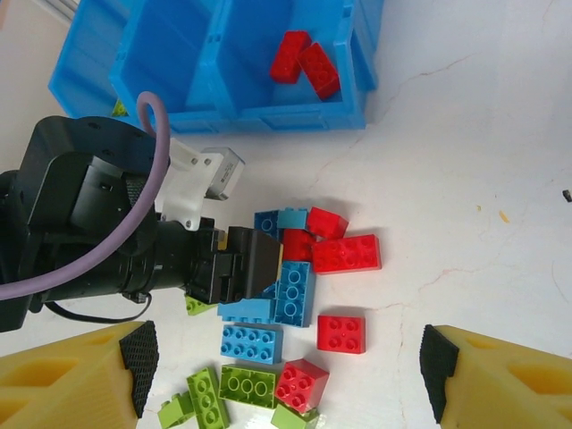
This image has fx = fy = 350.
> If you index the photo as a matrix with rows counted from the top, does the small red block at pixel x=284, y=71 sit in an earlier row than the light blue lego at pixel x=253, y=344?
yes
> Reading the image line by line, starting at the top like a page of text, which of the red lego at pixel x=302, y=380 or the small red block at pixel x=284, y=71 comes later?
the red lego
